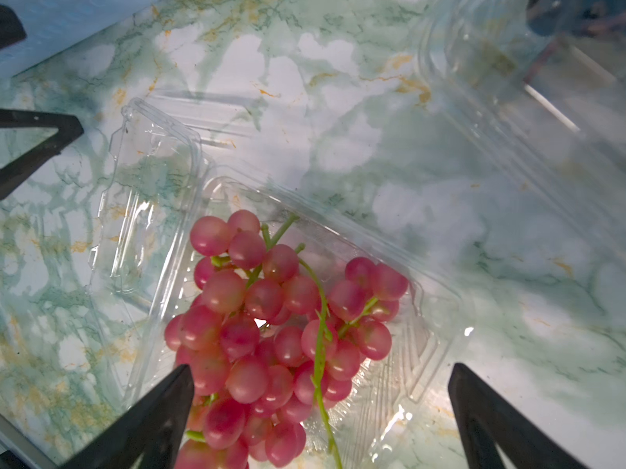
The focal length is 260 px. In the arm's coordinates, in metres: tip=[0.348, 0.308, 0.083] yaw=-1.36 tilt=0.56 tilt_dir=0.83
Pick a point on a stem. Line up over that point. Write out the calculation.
Stem: at (324, 301)
Going straight down, the gripper lands at: (338, 341)
Offset right in the image ≈ -0.008 m
Offset up in the image ≈ 0.016 m
Image right, in the arm's axes = (cos(yaw), sin(yaw)) = (cos(-1.36), sin(-1.36)) = (0.209, -0.978)
Image up, in the arm's axes = (-sin(yaw), cos(yaw)) = (0.978, 0.209)
Move = offset right · image right + offset up · image up = -0.008 · (0.209, -0.978) + 0.016 · (0.978, 0.209) = (0.014, 0.011) m
Target = tip + move = (0.348, 0.308) + (0.014, 0.011) = (0.362, 0.319) m
Distance to move = √(0.014² + 0.011²) = 0.018 m
Lined up before moving (within 0.02 m)? 0.018 < 0.02, so yes
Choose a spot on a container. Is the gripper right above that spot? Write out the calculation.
Container: at (548, 77)
Going straight down, the gripper lands at: (338, 341)
Offset right in the image ≈ 0.092 m
Offset up in the image ≈ 0.118 m
Image right, in the arm's axes = (cos(yaw), sin(yaw)) = (cos(-1.36), sin(-1.36)) = (0.209, -0.978)
Image up, in the arm's axes = (-sin(yaw), cos(yaw)) = (0.978, 0.209)
Move = offset right · image right + offset up · image up = 0.092 · (0.209, -0.978) + 0.118 · (0.978, 0.209) = (0.135, -0.065) m
Target = tip + move = (0.348, 0.308) + (0.135, -0.065) = (0.483, 0.243) m
Distance to move = √(0.135² + (-0.065)²) = 0.150 m
Lined up (within 0.02 m)? 0.150 ≥ 0.02, so no
